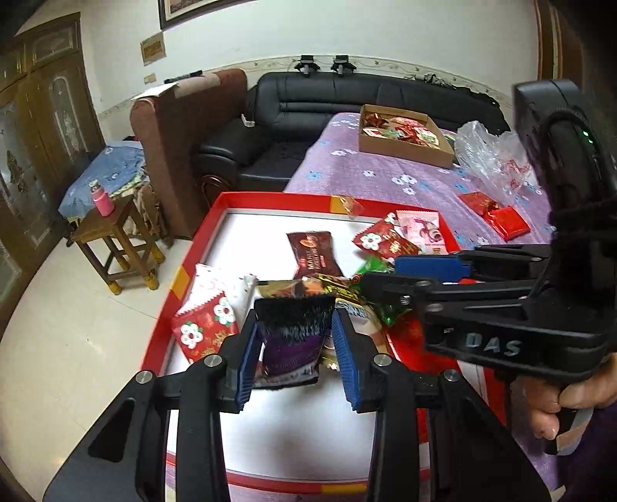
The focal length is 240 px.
Which is closer: the purple-and-black packet at 293,344, the red tray at 270,199?

the purple-and-black packet

Quick one: depth of pixel 115,175? Answer in millimeters.

1370 millimetres

Distance of pixel 434,108 from the lens? Answer in millimeters.

1117 millimetres

Does pixel 208,126 fall at a range of less than 500 millimetres from the camera? (yes/no)

no

Which of pixel 199,196 and pixel 119,333 is the camera farther from?

pixel 199,196

I'm checking: pixel 281,329 further than 50 millimetres from the camera? (yes/no)

yes

What distance is pixel 362,309 from the camera at? Answer in millimeters.

139 millimetres

